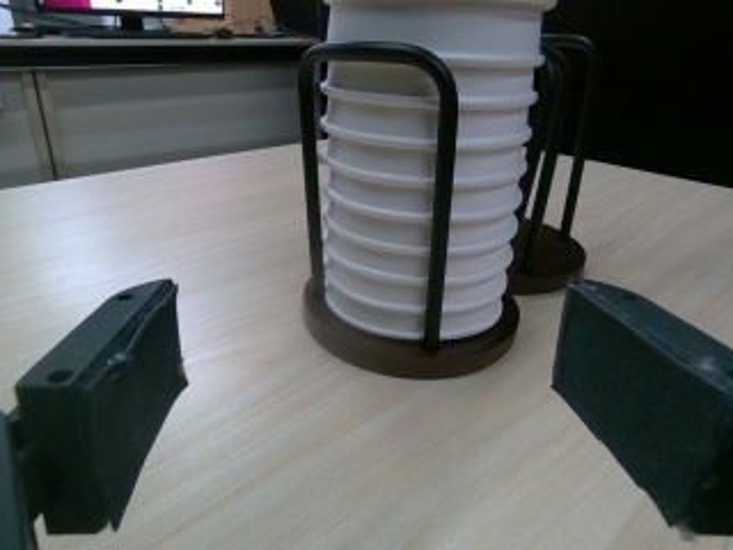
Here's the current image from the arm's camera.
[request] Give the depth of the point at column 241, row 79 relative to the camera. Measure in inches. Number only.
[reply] 65.9
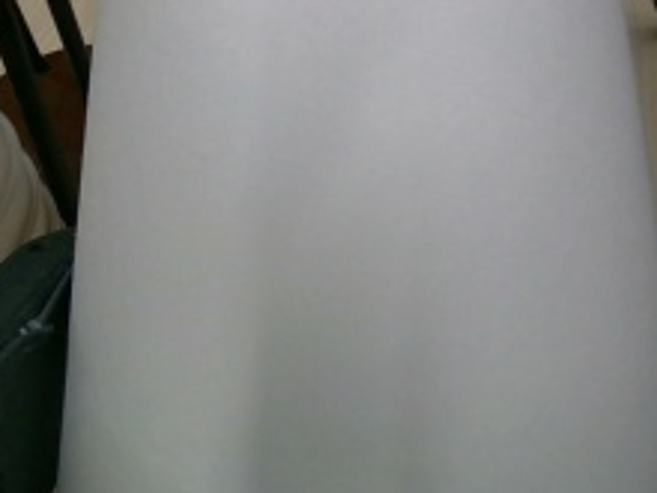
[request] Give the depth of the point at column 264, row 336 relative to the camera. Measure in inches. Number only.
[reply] 2.4
